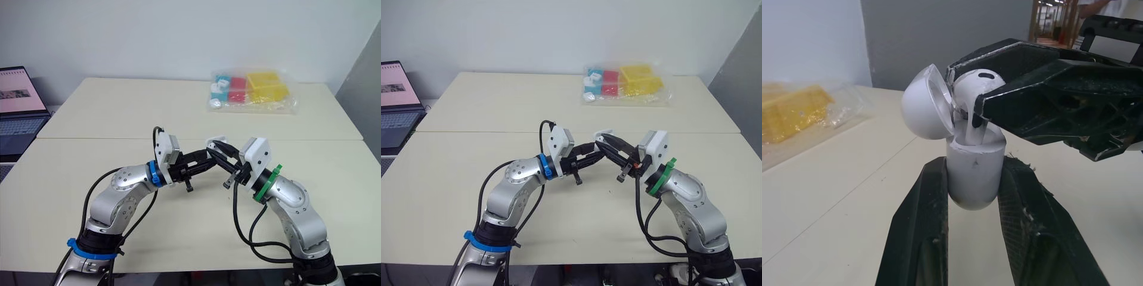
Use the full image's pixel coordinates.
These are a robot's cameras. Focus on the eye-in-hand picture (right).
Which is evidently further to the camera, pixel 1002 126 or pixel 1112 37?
pixel 1112 37

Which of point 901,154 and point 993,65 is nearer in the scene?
point 993,65

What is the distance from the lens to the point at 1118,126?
3.19 inches

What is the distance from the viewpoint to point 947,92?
8.2 cm

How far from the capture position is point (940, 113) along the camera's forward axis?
71 millimetres

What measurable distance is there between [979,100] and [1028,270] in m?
0.049

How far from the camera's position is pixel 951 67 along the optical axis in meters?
0.088

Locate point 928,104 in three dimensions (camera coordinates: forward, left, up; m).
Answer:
(0.069, 0.007, 0.011)

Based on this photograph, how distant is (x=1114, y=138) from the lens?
0.095m

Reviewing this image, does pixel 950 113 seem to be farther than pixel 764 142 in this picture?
No

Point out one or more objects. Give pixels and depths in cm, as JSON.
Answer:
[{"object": "white earbud case", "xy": [974, 167], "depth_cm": 7.6}]

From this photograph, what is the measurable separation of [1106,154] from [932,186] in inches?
3.18

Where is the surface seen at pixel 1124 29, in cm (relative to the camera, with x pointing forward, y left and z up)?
(10.5, -7.8, 5.2)

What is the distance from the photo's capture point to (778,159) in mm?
358

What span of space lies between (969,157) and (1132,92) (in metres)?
0.056

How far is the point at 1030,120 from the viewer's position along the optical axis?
2.77 inches

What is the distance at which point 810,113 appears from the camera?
0.455 m

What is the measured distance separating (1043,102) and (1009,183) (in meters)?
0.027
